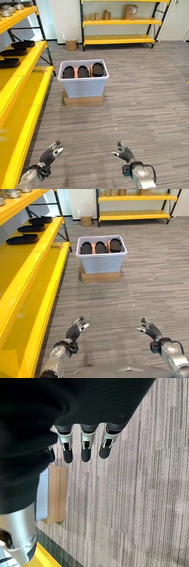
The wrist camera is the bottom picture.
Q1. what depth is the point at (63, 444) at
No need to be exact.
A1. 6 in

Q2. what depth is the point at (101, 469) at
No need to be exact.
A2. 29 in

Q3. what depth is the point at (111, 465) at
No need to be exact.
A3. 28 in

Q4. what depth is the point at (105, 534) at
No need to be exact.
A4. 29 in

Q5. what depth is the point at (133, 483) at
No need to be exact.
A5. 25 in

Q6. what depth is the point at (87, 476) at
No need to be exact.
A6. 32 in

